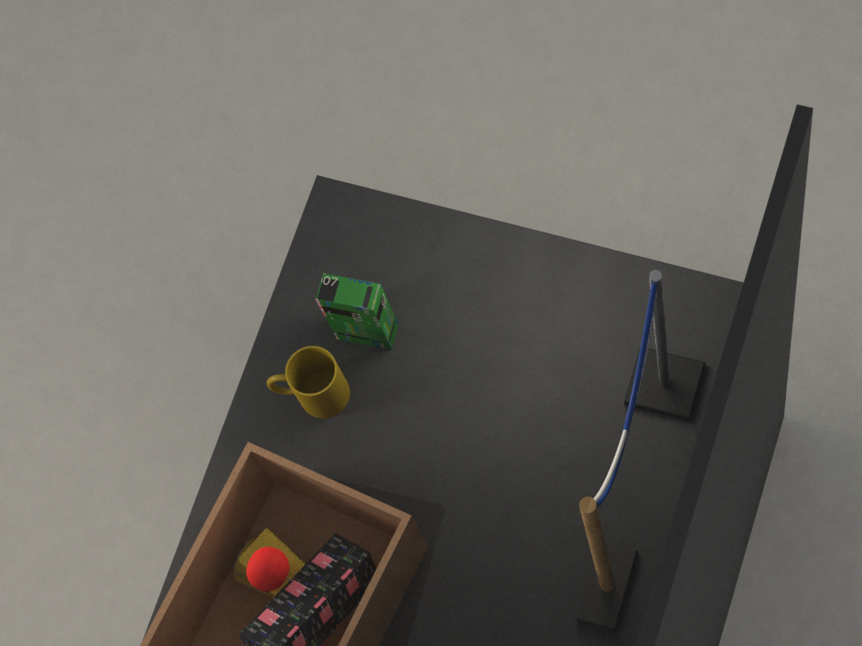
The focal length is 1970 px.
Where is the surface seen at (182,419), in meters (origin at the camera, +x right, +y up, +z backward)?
(-0.460, -0.179, -3.657)

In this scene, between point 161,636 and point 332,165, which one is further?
point 332,165

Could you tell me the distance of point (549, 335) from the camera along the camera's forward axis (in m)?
2.95

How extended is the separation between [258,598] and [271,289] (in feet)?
3.21

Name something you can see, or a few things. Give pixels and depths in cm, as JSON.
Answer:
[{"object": "mug", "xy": [314, 382], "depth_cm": 296.9}]

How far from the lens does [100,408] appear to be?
12.098 feet

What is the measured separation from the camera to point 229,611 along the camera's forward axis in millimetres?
2863

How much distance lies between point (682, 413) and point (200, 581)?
0.73m

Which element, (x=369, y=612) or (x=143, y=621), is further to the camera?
(x=143, y=621)

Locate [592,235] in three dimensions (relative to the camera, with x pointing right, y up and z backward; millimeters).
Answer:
(302, 163, -3672)

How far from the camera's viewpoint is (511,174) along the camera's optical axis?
147.20 inches

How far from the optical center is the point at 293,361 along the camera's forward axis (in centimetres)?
288.6

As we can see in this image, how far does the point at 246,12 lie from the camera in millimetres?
3943

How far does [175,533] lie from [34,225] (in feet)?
2.30

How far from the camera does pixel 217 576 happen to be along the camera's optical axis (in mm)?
2841

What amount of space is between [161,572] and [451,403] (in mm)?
879

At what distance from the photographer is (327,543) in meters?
2.76

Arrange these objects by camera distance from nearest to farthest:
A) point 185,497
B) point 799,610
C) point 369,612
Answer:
1. point 369,612
2. point 799,610
3. point 185,497
